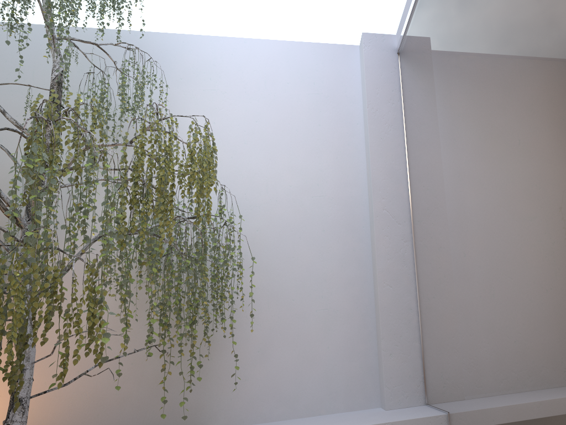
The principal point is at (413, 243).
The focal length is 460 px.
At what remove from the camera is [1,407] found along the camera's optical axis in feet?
9.35

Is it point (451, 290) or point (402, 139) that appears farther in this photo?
point (402, 139)

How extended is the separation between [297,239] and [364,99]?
1.26 meters

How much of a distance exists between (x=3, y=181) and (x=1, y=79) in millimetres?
759

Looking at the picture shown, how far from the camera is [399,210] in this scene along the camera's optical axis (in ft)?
11.6

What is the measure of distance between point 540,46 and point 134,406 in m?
3.15

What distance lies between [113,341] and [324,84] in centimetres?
243

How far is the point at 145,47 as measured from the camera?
3.55 m

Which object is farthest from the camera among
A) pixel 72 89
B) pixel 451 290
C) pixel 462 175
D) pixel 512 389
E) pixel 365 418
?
pixel 72 89

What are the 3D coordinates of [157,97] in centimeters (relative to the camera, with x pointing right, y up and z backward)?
(-194, 110, -349)

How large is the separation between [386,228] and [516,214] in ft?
5.63

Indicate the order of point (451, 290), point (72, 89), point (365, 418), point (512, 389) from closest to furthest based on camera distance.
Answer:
point (512, 389), point (451, 290), point (365, 418), point (72, 89)

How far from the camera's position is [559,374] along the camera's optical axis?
63.6 inches

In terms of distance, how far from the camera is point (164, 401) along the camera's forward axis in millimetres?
2659

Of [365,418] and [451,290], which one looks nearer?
[451,290]

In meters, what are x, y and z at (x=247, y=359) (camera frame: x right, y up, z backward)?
(-1.14, -0.80, -3.24)

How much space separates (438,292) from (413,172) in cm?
100

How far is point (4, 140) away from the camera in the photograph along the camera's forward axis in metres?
3.18

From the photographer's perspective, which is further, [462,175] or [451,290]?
[451,290]

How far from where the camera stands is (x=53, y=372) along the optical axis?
9.69 feet

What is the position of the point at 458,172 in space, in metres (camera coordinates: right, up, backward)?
(0.24, 0.39, -2.54)

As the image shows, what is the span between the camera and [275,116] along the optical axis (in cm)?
368

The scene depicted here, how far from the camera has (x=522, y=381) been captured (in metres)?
1.88
